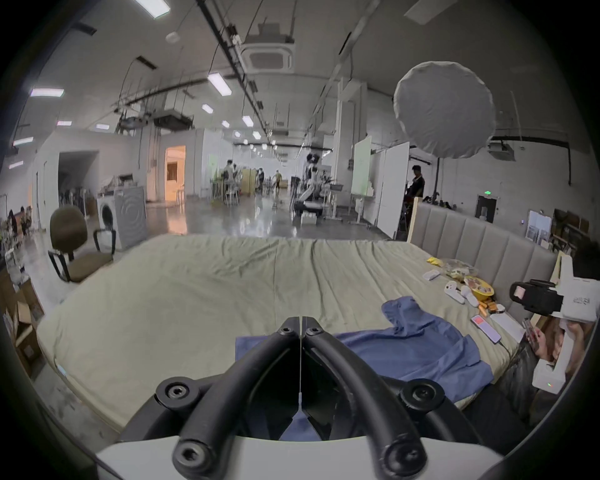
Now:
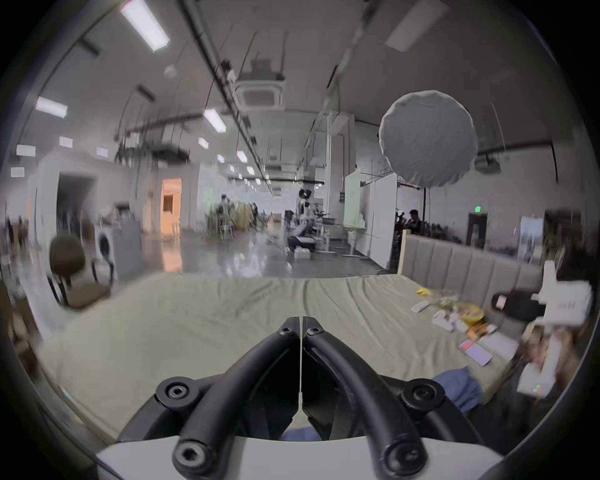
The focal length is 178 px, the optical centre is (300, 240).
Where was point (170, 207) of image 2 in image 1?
[174, 175]
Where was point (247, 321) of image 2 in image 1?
[252, 278]
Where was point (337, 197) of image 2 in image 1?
[346, 164]
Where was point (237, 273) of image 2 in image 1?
[243, 235]
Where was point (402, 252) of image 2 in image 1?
[413, 220]
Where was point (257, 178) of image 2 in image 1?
[263, 143]
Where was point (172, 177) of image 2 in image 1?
[175, 145]
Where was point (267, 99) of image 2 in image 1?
[275, 62]
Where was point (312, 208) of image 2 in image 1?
[319, 174]
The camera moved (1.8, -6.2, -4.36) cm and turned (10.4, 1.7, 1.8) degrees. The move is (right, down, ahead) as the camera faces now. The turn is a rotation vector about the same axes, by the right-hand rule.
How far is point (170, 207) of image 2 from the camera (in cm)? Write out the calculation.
Match in image 1: (174, 175)
Lens distortion: too large to triangulate
Depth ≈ 611.1 cm
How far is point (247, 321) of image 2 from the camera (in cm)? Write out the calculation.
Match in image 1: (252, 278)
Lens distortion: too large to triangulate
Depth ≈ 66.9 cm
